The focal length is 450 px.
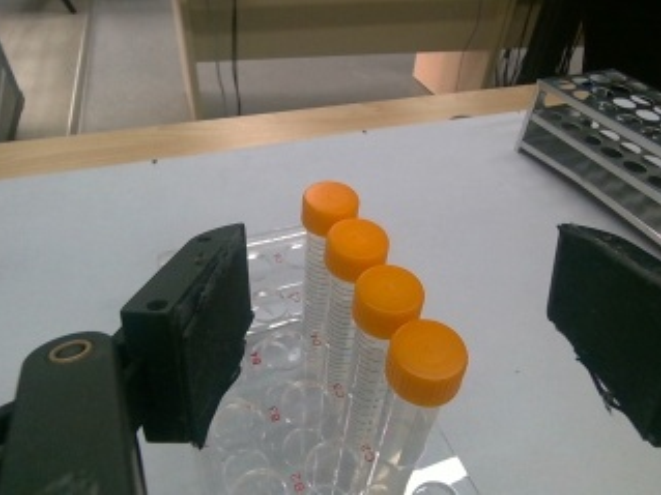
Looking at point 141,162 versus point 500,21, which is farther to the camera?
point 500,21

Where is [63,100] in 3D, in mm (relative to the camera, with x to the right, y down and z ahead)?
(-1116, -616, 1931)

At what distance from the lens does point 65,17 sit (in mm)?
2737

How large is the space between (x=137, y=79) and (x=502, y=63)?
5.326 feet

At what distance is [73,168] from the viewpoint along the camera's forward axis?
40.7 cm

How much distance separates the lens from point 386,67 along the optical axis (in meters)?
2.432

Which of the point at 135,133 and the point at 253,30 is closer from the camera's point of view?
the point at 135,133

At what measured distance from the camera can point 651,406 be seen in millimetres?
70

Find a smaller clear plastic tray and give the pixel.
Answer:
[272,270]

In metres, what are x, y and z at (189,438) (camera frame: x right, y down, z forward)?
(-0.022, 0.031, 0.073)

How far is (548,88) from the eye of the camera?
39.3 centimetres

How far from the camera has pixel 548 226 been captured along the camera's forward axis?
35.4cm

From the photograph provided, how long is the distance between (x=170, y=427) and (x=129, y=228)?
0.927ft

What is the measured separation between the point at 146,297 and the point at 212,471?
94mm

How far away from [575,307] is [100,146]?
0.454 metres

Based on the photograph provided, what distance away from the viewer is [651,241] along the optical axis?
0.344m

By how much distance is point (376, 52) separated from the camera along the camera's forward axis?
61.78 inches

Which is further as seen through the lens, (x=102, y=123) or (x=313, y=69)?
(x=313, y=69)
